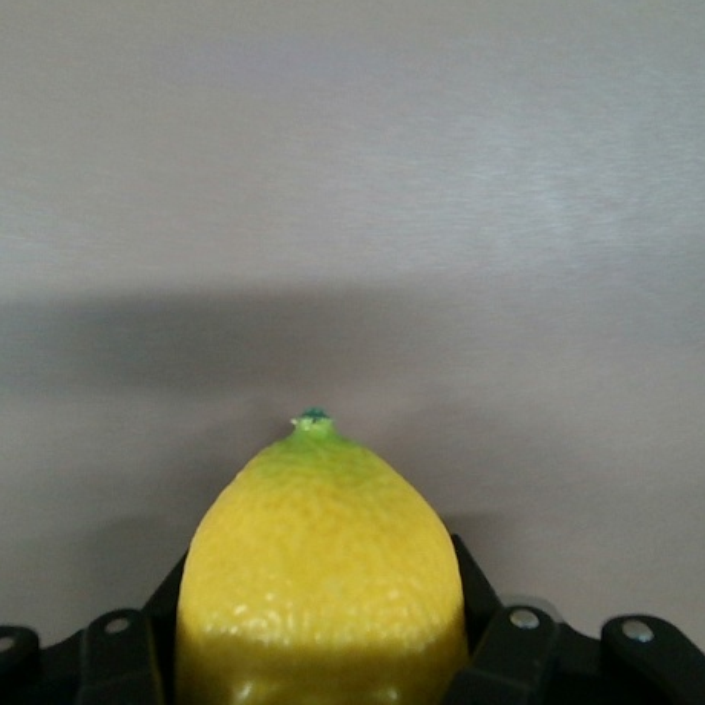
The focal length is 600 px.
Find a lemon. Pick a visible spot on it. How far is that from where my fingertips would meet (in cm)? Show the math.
Where the fingertips would meet: at (330, 555), depth ~ 16.4 cm
Lemon: at (321, 593), depth ~ 10.6 cm
Forward = object depth - fingertip depth = 10.6 - 16.4 = -5.8 cm
Right of the fingertips ~ 0.2 cm
Down from the fingertips ~ -1.4 cm
Total distance = sqrt(forward**2 + right**2 + down**2) = sqrt((-5.8)**2 + 0.2**2 + (-1.4)**2) = 6.0 cm
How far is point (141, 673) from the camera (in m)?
0.091
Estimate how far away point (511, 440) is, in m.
0.176
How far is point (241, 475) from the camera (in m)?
0.135
